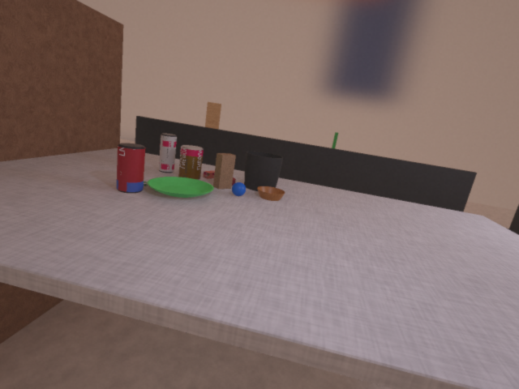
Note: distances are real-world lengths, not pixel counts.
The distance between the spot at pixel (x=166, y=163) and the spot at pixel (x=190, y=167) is 4.6 inches.
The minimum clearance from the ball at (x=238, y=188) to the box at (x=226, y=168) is 2.2 inches.
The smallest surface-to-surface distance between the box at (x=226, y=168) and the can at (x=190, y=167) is 3.0 inches.
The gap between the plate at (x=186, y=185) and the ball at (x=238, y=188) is 2.2 inches.
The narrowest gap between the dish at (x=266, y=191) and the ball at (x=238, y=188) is 1.6 inches.
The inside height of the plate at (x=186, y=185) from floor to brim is 0.7 inches.
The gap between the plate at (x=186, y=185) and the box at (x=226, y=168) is 1.6 inches.
